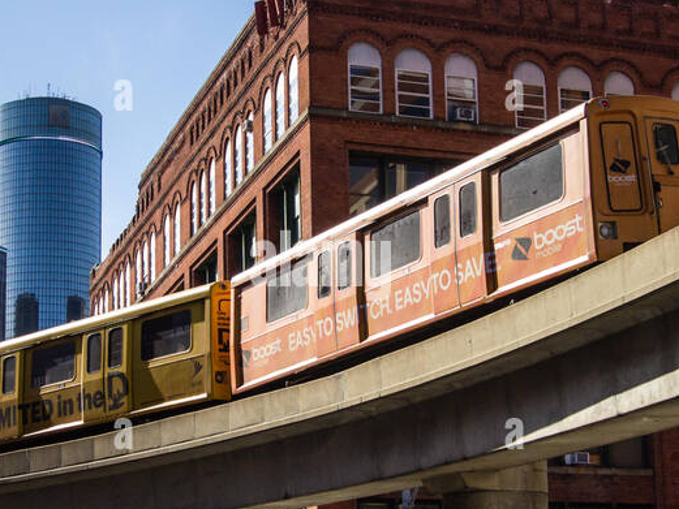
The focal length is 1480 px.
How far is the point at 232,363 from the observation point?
29185mm

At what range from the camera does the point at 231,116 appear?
57410mm

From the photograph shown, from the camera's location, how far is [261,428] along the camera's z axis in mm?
24698

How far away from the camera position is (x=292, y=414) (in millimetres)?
24250

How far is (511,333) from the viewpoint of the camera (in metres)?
20.3

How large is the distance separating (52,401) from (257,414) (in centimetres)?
840

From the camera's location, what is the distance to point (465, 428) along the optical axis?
22.5 metres

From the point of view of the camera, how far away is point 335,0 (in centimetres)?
4828

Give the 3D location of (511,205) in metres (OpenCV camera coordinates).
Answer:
(2.70, -0.77, 23.26)

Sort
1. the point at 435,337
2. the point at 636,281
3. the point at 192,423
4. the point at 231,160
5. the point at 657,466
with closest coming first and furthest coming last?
the point at 636,281 → the point at 435,337 → the point at 192,423 → the point at 657,466 → the point at 231,160

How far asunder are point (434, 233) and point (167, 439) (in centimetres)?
628

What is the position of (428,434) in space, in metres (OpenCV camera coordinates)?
(1.40, 2.84, 23.24)

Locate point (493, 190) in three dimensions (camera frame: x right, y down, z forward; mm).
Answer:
(2447, -1012, 23612)

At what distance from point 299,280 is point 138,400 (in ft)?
16.1

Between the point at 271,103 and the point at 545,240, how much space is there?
99.9ft

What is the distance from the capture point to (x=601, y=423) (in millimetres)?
19615

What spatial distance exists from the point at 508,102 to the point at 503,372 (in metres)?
29.1

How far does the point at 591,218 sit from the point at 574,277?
7.27ft

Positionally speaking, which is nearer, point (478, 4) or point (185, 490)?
point (185, 490)

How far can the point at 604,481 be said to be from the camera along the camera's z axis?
47.8 metres

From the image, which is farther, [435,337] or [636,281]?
[435,337]

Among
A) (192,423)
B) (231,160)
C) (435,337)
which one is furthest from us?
(231,160)

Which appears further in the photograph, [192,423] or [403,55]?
[403,55]
